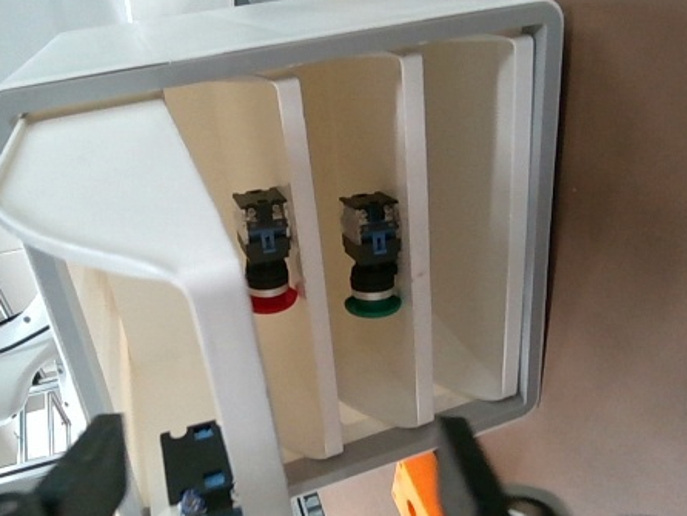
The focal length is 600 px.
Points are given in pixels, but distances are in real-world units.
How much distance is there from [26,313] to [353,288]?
0.439 m

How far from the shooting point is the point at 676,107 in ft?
0.900

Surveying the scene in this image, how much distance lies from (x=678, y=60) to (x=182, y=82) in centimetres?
22.2

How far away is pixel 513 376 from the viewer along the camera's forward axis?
42.6 centimetres

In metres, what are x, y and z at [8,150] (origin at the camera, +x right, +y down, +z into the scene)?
(-0.118, -0.038, 0.203)

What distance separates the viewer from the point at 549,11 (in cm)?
31.0

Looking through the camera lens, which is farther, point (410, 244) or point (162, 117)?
point (410, 244)

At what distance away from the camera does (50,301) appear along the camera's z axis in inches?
10.97

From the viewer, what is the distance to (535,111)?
33.9 centimetres

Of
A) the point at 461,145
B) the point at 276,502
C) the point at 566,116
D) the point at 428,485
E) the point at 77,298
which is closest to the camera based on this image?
the point at 276,502

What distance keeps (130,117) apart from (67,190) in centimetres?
7.8

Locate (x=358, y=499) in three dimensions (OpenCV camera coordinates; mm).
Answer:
(24, 407, 1026)

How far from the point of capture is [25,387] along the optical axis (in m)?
0.608

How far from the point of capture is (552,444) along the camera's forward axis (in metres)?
0.434

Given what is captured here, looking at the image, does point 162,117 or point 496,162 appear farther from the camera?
point 496,162

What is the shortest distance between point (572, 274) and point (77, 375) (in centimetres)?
28.9

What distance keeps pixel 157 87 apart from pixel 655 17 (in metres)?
0.228

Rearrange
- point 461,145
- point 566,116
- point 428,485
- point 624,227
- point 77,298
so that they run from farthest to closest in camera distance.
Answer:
1. point 428,485
2. point 461,145
3. point 566,116
4. point 624,227
5. point 77,298

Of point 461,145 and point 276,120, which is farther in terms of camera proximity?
point 461,145

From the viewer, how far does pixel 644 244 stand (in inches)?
12.27

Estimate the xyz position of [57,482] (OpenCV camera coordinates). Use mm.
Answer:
(-58, 46, 120)

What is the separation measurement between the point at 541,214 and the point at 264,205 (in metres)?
0.169

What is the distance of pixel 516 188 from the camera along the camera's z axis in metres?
0.361
